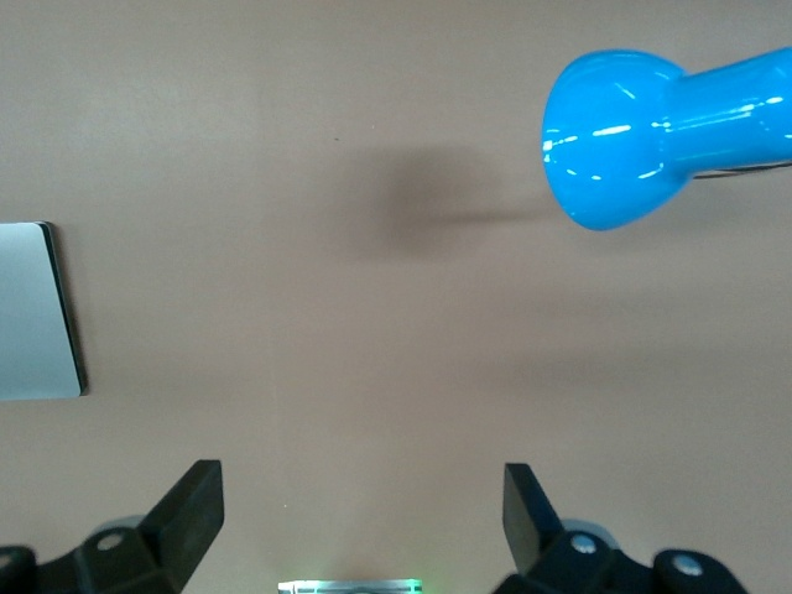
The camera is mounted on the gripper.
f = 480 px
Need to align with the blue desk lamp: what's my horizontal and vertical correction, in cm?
right: 14.7 cm, up: 14.5 cm
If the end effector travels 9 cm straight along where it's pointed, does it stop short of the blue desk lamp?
yes
